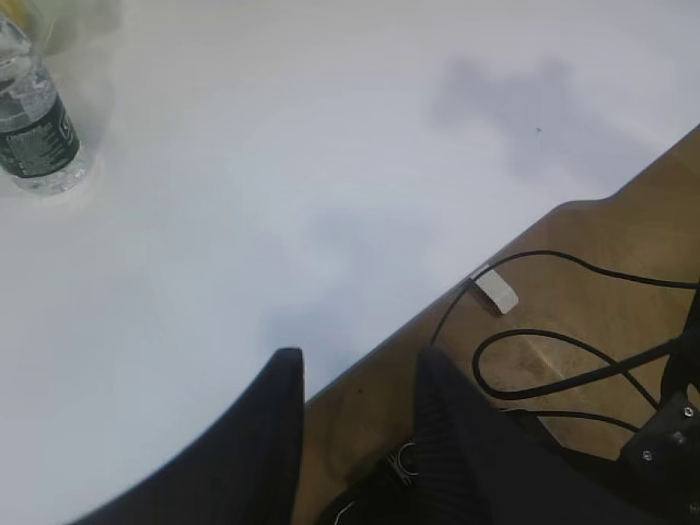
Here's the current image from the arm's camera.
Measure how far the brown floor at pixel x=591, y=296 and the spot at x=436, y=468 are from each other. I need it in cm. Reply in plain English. A straight line from the brown floor at pixel x=591, y=296 to the spot at x=436, y=468 would be 142.9 centimeters long.
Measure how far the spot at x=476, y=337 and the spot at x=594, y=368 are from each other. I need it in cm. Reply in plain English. A straight line from the spot at x=476, y=337 to the spot at x=594, y=368 would be 29.4 centimeters long.
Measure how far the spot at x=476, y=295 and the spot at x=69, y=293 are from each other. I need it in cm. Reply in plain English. A straight line from the spot at x=476, y=295 to the spot at x=69, y=293 would be 108.8 centimeters long.
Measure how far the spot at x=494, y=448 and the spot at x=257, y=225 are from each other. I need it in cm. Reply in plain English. A straight line from the spot at x=494, y=448 to the spot at x=257, y=225 would be 38.9 centimeters long.
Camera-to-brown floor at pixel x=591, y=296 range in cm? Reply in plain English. Along the camera's viewing axis, the brown floor at pixel x=591, y=296 is 139.2 centimeters out.
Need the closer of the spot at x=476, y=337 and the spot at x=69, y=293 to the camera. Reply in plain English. Between the spot at x=476, y=337 and the spot at x=69, y=293, the one more in the foreground is the spot at x=69, y=293.
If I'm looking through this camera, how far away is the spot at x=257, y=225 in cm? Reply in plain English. The spot at x=257, y=225 is at a depth of 45.2 centimeters.
